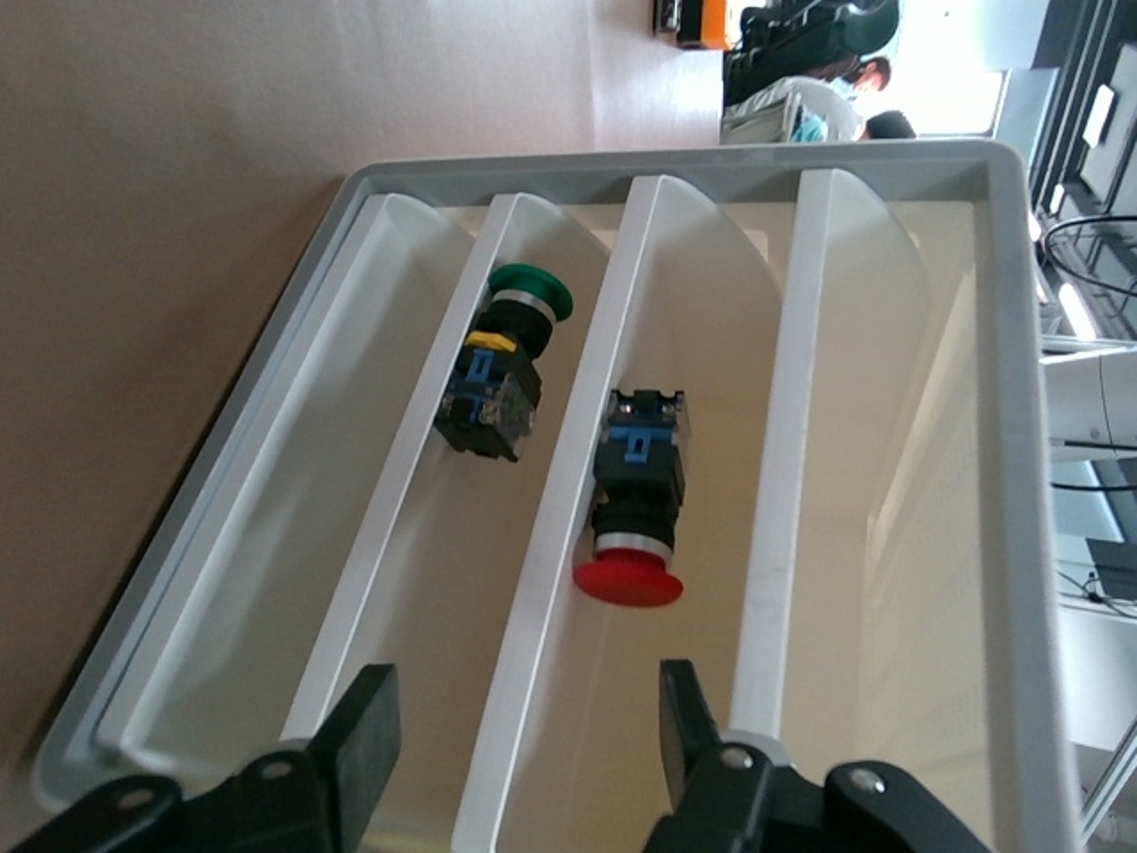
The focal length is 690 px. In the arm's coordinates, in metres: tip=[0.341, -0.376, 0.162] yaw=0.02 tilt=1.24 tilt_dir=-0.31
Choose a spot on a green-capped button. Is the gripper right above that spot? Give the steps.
Green-capped button: pixel (501, 365)
Spot straight below the gripper: (44, 568)
Gap right in the image ~ 0.122 m
Gap up in the image ~ 0.041 m
Image right, in the arm's axes = (cos(yaw), sin(yaw)) = (cos(0.02), sin(0.02)) = (1.000, 0.020)
Image up, in the arm's axes = (-sin(yaw), cos(yaw)) = (-0.020, 1.000)
Move = gap right * image right + gap up * image up = 0.122 * (1.000, 0.020) + 0.041 * (-0.020, 1.000) = (0.121, 0.043) m
Target = tip + move = (0.341, -0.376) + (0.121, 0.043) = (0.462, -0.333) m
Length of the move = sqrt(0.121**2 + 0.043**2) = 0.128 m
Lined up (within 0.02 m)? 0.128 >= 0.02, so no
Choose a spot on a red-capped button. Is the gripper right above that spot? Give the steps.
Red-capped button: pixel (638, 491)
Spot straight below the gripper: (44, 568)
Gap right in the image ~ 0.102 m
Gap up in the image ~ 0.004 m
Image right, in the arm's axes = (cos(yaw), sin(yaw)) = (cos(0.02), sin(0.02)) = (1.000, 0.020)
Image up, in the arm's axes = (-sin(yaw), cos(yaw)) = (-0.020, 1.000)
Move = gap right * image right + gap up * image up = 0.102 * (1.000, 0.020) + 0.004 * (-0.020, 1.000) = (0.102, 0.006) m
Target = tip + move = (0.341, -0.376) + (0.102, 0.006) = (0.443, -0.370) m
Length of the move = sqrt(0.102**2 + 0.006**2) = 0.102 m
Lined up (within 0.02 m)? 0.102 >= 0.02, so no
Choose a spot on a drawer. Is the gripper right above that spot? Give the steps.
Drawer: pixel (675, 167)
Spot straight below the gripper: (44, 568)
Gap right in the image ~ 0.185 m
Gap up in the image ~ 0.111 m
Image right, in the arm's axes = (cos(yaw), sin(yaw)) = (cos(0.02), sin(0.02)) = (1.000, 0.020)
Image up, in the arm's axes = (-sin(yaw), cos(yaw)) = (-0.020, 1.000)
Move = gap right * image right + gap up * image up = 0.185 * (1.000, 0.020) + 0.111 * (-0.020, 1.000) = (0.183, 0.115) m
Target = tip + move = (0.341, -0.376) + (0.183, 0.115) = (0.524, -0.261) m
Length of the move = sqrt(0.183**2 + 0.115**2) = 0.216 m
Lined up (within 0.02 m)? 0.216 >= 0.02, so no
